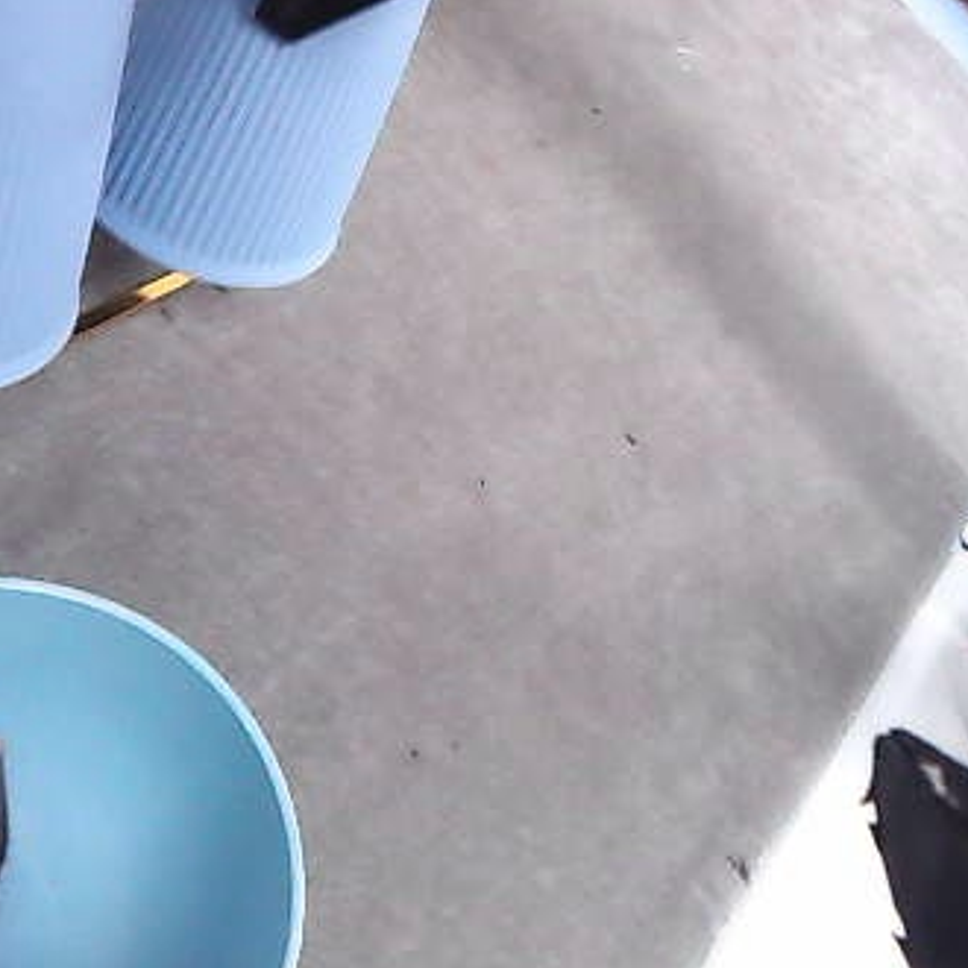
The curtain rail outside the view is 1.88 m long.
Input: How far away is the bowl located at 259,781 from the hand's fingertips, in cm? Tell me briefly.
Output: 17.6 centimetres in a straight line.
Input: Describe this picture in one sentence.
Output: A close view of a grey surface with a few dark specks, showing part of a round blue container at the lower left, light blue pieces with rounded ends at the upper left, and a white area with a jagged black object at the lower right.
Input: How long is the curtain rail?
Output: 1.88 m
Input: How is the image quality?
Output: The picture is bright but rather soft, with the white area at the lower right washed out.
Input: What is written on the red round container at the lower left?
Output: It's blue, not red, and no writing is visible.
